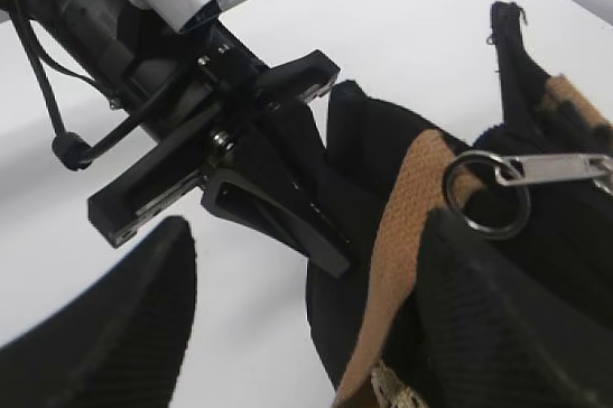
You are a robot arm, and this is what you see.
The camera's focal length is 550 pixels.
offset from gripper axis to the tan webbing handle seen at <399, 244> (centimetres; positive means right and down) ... +3.1, +3.2
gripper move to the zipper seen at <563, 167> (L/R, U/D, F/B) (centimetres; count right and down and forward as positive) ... +6.7, -0.8, +2.7
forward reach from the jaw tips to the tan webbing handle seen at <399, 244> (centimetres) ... 5.1
